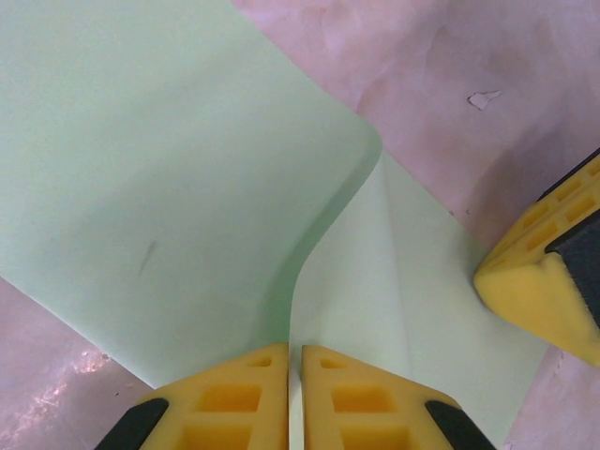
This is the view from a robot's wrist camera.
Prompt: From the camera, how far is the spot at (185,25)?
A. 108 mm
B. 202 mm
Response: A.

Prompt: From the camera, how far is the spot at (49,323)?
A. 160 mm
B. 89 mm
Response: B.

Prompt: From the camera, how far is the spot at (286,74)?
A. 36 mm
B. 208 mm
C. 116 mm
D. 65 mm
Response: C.

